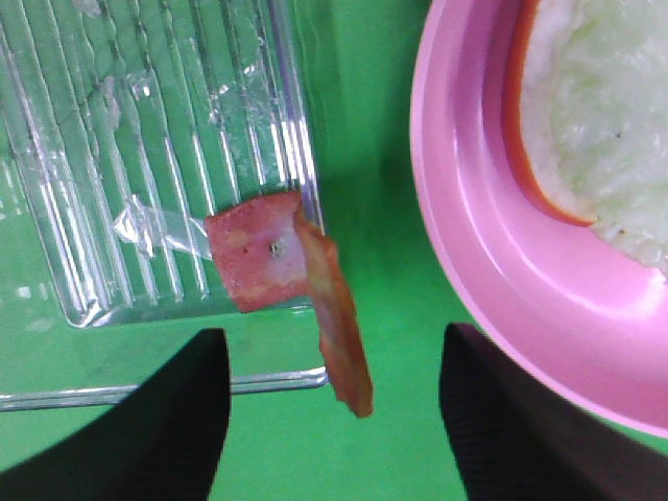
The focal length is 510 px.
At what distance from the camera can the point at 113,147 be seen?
0.199m

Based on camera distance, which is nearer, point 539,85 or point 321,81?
point 539,85

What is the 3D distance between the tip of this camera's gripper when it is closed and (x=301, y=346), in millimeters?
59

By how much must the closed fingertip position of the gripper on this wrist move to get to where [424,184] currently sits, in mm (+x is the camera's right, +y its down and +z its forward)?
(28, -45, 37)

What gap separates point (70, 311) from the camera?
0.724 feet

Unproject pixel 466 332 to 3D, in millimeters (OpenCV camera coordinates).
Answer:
(29, 23, 111)

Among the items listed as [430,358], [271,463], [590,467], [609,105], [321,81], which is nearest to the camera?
[590,467]

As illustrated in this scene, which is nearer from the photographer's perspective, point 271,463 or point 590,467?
point 590,467

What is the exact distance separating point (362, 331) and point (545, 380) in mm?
69

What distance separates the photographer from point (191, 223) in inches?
7.96

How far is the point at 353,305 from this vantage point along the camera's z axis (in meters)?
0.113

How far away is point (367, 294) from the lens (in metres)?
0.203

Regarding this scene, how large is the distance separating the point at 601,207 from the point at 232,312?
140 mm

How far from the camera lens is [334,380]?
0.428 ft

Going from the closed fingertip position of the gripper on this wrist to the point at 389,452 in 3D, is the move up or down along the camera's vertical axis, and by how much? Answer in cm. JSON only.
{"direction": "down", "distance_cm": 6.4}

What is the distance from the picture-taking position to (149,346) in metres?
0.221

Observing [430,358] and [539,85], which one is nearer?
[539,85]

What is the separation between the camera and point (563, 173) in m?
0.158

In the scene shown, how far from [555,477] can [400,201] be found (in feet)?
0.433

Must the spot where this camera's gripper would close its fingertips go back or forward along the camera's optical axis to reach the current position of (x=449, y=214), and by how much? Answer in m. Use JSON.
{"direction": "forward", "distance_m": 0.045}

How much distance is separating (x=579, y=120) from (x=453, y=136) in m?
0.036

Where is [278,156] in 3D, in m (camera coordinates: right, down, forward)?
(-0.020, -0.027, 0.191)

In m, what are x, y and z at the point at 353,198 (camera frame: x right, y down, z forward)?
(0.008, -0.011, 0.193)

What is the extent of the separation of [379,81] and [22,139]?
14.0 centimetres

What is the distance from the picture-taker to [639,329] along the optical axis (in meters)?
0.184

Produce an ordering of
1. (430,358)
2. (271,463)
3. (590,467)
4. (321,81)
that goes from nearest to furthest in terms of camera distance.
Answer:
(590,467) < (321,81) < (430,358) < (271,463)

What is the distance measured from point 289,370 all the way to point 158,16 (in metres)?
0.131
